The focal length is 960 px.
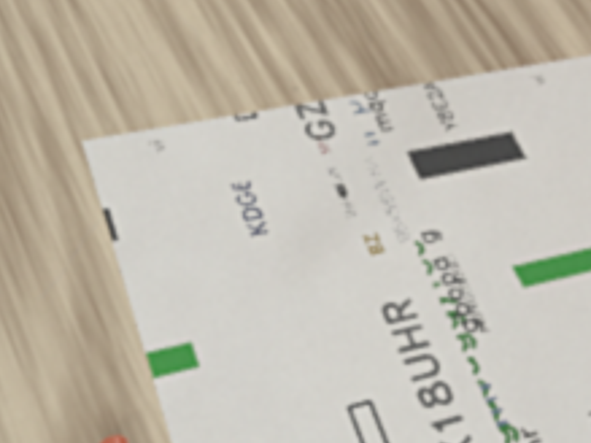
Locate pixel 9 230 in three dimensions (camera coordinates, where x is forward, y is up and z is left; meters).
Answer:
(0.287, -0.003, 0.086)

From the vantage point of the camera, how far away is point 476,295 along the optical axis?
305mm

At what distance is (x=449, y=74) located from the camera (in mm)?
354

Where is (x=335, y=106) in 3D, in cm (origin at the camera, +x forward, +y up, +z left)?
(33.6, 4.0, -1.4)

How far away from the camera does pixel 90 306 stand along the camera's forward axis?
278 millimetres

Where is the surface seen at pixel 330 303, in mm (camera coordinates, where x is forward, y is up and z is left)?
(293, -25, -11)

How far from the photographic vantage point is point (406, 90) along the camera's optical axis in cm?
34.6

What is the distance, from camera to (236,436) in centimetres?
26.5

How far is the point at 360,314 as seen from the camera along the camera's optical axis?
0.962 ft

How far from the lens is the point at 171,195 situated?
0.998 feet

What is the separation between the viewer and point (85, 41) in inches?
13.07

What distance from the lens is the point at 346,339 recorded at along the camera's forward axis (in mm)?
288
